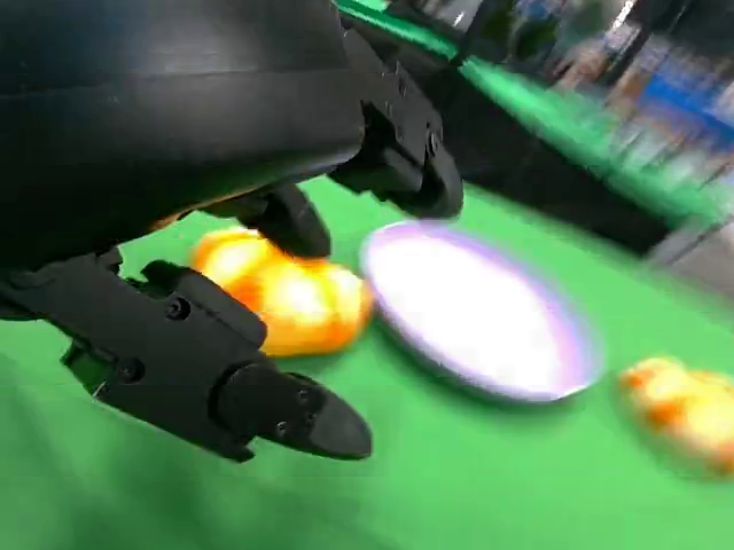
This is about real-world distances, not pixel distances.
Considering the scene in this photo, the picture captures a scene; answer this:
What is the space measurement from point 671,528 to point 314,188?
1.237 feet

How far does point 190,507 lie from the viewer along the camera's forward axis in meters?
0.177

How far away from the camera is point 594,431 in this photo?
31.2cm

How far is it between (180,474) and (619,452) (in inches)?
10.90

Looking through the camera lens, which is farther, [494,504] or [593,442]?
[593,442]

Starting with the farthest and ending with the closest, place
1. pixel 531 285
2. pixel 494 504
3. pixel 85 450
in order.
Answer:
1. pixel 531 285
2. pixel 494 504
3. pixel 85 450

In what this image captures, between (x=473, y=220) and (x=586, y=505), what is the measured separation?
340mm

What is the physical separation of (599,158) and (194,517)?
1032mm

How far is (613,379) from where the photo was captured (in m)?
0.375

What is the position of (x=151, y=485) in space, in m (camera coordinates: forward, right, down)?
(0.177, -0.088, 0.083)

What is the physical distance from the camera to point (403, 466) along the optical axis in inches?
9.04

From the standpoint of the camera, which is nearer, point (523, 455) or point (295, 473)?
point (295, 473)

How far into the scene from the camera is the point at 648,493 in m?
0.283

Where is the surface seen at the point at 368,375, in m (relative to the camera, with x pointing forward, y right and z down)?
(0.271, -0.003, 0.059)

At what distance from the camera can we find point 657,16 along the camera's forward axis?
6.693 feet

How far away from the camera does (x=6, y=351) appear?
19.7cm

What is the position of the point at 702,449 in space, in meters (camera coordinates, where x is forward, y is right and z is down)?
(0.317, 0.234, 0.124)

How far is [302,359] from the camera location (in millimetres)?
261

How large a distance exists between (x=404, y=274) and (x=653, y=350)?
0.916 ft

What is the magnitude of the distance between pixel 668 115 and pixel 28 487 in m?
1.218

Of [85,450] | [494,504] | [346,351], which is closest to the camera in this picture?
[85,450]

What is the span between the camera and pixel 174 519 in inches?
6.73

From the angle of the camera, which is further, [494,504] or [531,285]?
[531,285]
